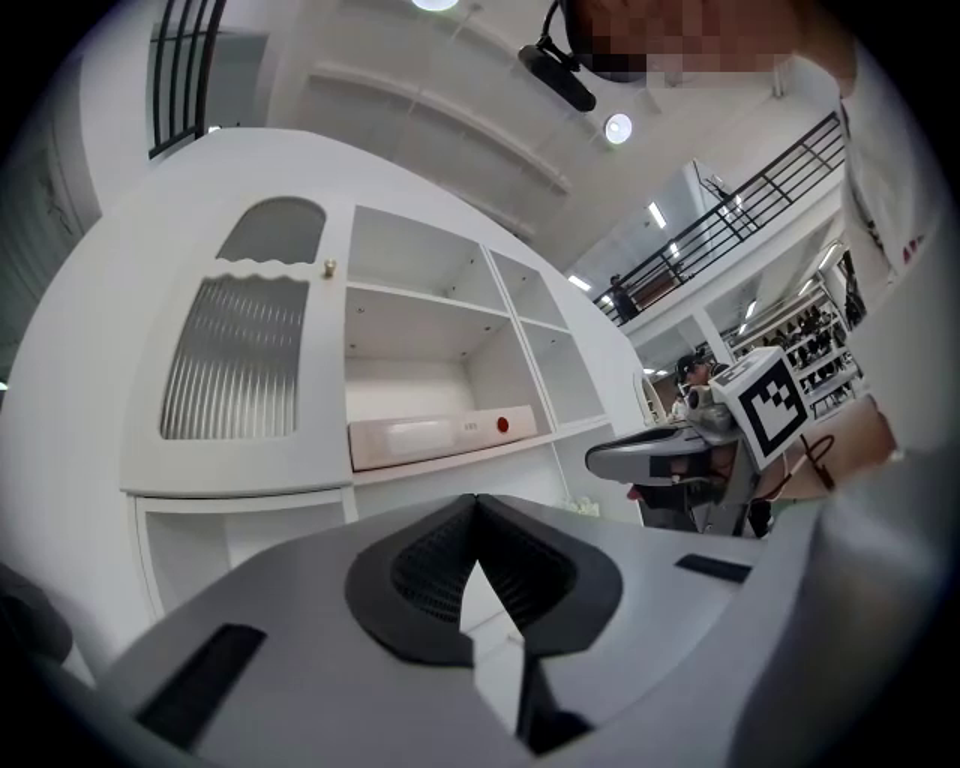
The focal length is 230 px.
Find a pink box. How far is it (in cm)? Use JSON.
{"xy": [437, 440], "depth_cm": 29.5}
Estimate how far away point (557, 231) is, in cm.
425.8
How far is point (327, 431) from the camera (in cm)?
22.7
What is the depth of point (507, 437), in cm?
36.9
